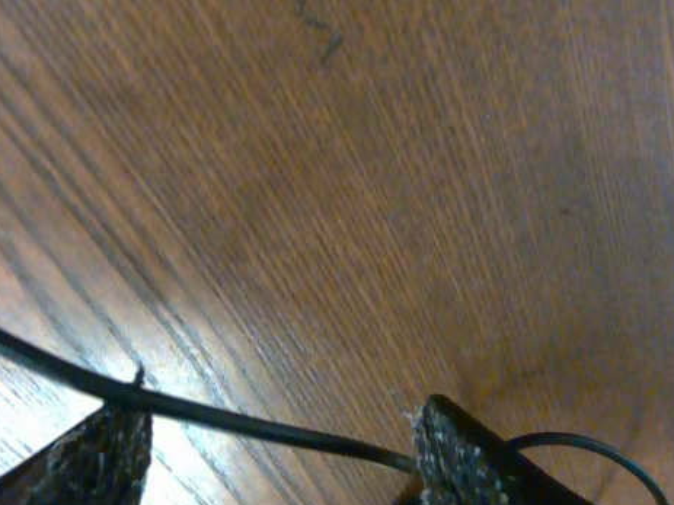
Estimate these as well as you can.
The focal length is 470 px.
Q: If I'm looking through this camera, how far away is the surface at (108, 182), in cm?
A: 9.5
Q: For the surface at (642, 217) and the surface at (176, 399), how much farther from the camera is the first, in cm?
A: 2.5
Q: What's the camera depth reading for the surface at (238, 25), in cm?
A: 9.2
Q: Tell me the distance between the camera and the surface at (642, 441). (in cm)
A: 18.6
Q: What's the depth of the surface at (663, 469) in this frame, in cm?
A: 19.7
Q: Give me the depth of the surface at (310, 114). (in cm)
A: 10.3
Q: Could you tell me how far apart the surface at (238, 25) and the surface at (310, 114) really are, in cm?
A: 2.3
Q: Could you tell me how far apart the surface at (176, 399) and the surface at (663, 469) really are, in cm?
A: 19.3
